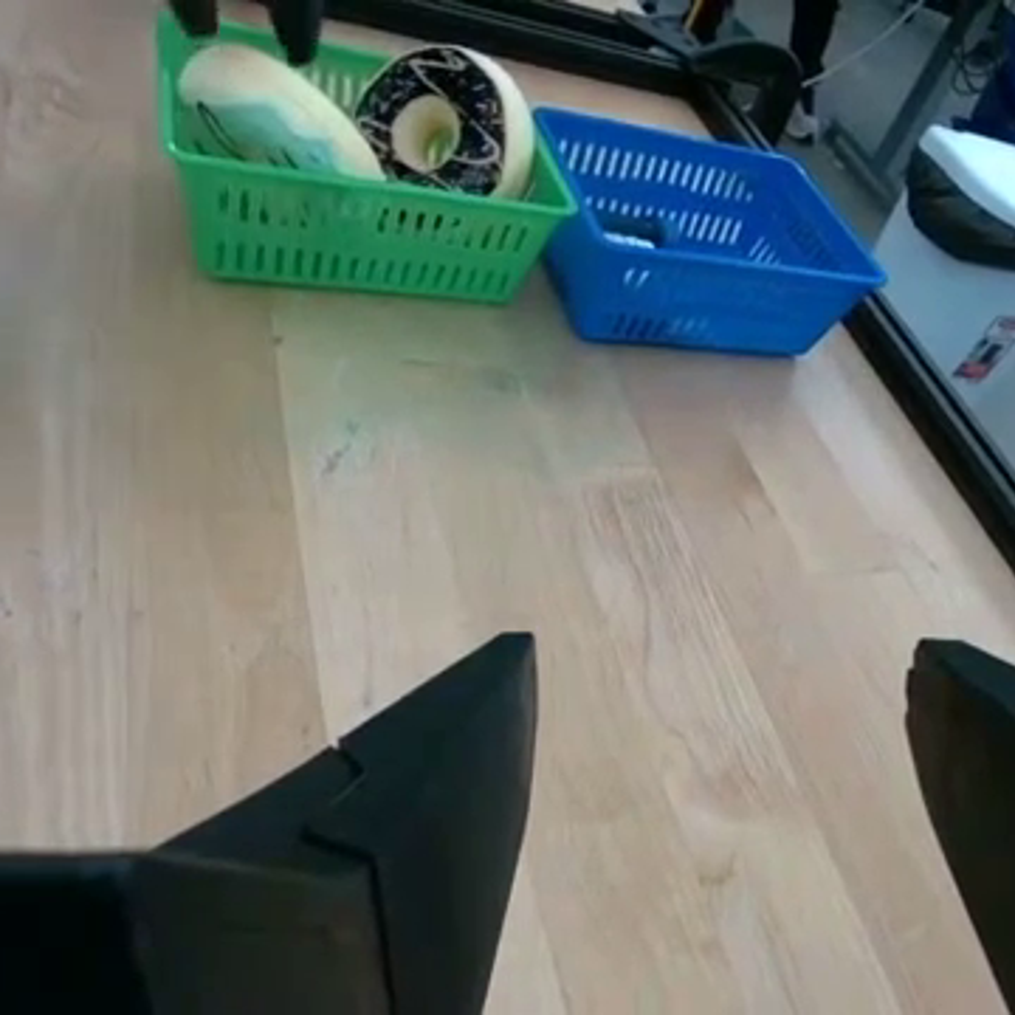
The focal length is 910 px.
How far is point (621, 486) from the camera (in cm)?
35.4
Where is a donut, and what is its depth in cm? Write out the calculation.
Pixel: (441, 108)
Opposite edges: (360, 102), (535, 133)
Size in pixels = sqrt((535 - 360)^2 + (133 - 102)^2) = 178 px
Physical size ≈ 7.3 cm
Depth = focal length * physical size / size in pixels = 910 * 7.3 / 178 = 37.3 cm
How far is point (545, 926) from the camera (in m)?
0.232
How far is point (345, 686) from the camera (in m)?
0.257
